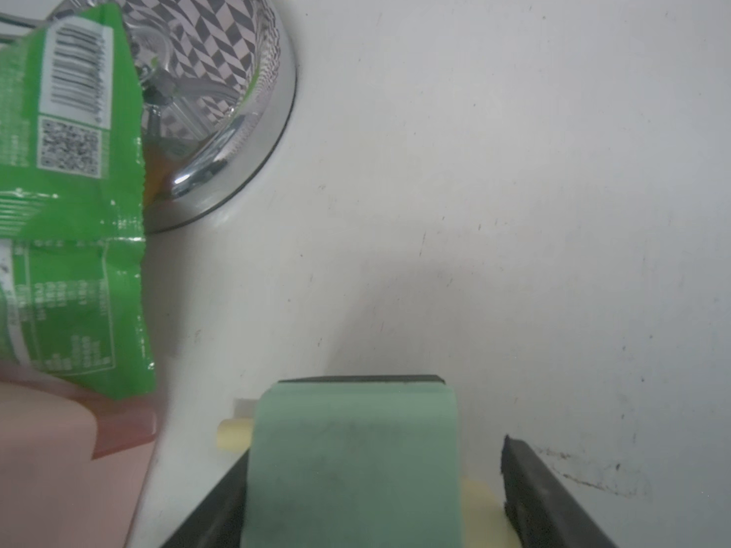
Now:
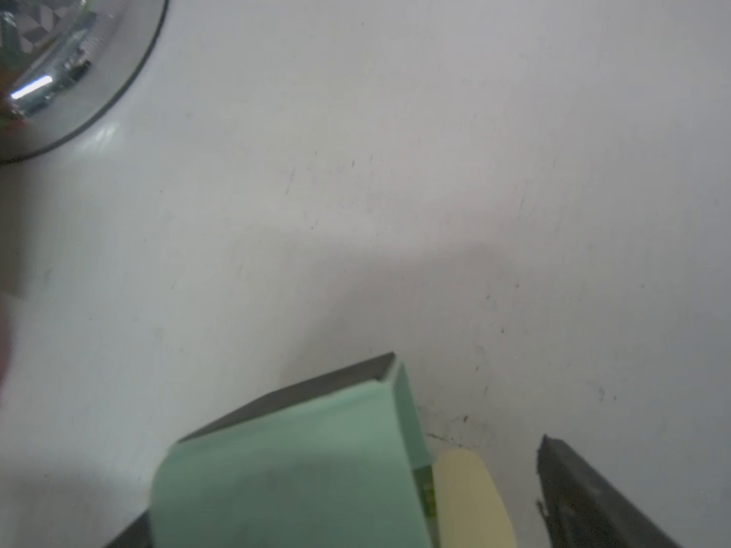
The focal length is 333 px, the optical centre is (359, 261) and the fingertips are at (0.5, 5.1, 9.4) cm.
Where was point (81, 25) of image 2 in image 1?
[230, 128]
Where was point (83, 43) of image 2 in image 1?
[231, 139]
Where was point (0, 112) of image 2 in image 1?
[161, 195]
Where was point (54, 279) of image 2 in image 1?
[202, 339]
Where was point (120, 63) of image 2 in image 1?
[254, 154]
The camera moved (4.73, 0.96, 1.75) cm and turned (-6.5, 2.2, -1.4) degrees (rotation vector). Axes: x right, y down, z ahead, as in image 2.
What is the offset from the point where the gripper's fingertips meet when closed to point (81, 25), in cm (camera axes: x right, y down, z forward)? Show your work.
Same point in image 1: (230, 128)
Lens distortion: small
With the camera's turn undone = (230, 128) rotated by (6.5, -2.2, 1.4) degrees = (211, 76)
Parallax in x = 211 - 81 = 130 px
Pixels from centre = 211 - 359 = -148 px
Depth = (focal length * move right - pixels from centre * move ahead) / parallax = (333 * 4.73 - (-148) * 1.75) / 130 = (1575.09 - (-259)) / 130 = 1834.09 / 130 = 14.1 cm
Right of the camera ~ -11.8 cm
Down from the camera ~ -9.3 cm
Offset = (right, down, depth) - fingertips = (-11.8, -9.3, 14.1) - (0.5, 5.1, 9.4) = (-12.3, -14.4, 4.7) cm
Would the fingertips close on that exact spot? no
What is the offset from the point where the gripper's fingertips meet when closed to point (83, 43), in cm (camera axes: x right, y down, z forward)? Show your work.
Same point in image 1: (231, 139)
Lens distortion: small
With the camera's turn undone = (231, 139) rotated by (6.5, -2.2, 1.4) degrees = (213, 88)
Parallax in x = 213 - 83 = 130 px
Pixels from centre = 213 - 359 = -146 px
Depth = (focal length * move right - pixels from centre * move ahead) / parallax = (333 * 4.73 - (-146) * 1.75) / 130 = (1575.09 - (-255.5)) / 130 = 1830.59 / 130 = 14.1 cm
Right of the camera ~ -11.8 cm
Down from the camera ~ -8.6 cm
Offset = (right, down, depth) - fingertips = (-11.8, -8.6, 14.1) - (0.5, 5.1, 9.4) = (-12.3, -13.7, 4.7) cm
Would the fingertips close on that exact spot? no
